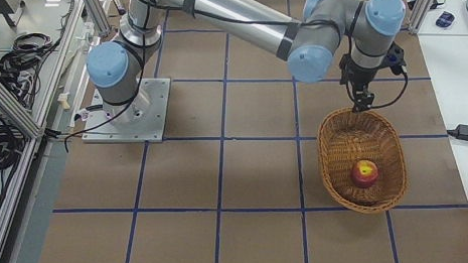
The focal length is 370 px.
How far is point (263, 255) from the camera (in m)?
1.000
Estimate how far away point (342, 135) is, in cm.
116.9
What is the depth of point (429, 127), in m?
1.194
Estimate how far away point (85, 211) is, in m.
1.063
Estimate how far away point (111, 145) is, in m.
1.174
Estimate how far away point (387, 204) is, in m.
0.998
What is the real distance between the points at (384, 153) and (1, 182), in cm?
180.9
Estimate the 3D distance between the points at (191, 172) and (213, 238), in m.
0.217
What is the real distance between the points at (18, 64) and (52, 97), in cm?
29.8
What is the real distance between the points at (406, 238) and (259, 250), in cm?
40.6
